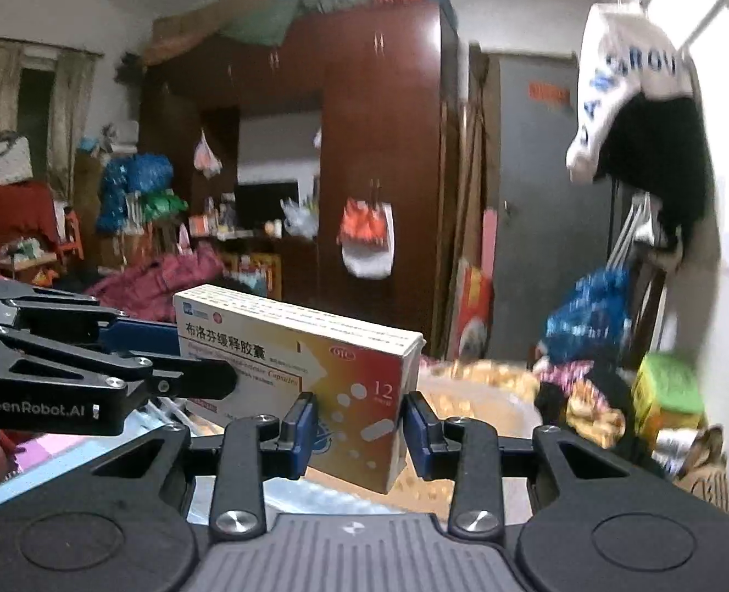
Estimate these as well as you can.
**Question:** Estimate the distance that separates the white-and-black hooded garment at (634,102) and the dark brown wooden wardrobe at (381,168). Report lengths in meters. Number only.
**Answer:** 1.66

**Question:** I'd like to know which is nearer the camera: pixel (488,121) or pixel (212,225).
**Answer:** pixel (488,121)

**Question:** Estimate depth: the dark brown wooden wardrobe at (381,168). Report lengths in meters. Number only.
**Answer:** 2.38

**Question:** How far into the scene is pixel (293,272), counting from the camera, in meters? Number only.
**Answer:** 2.74

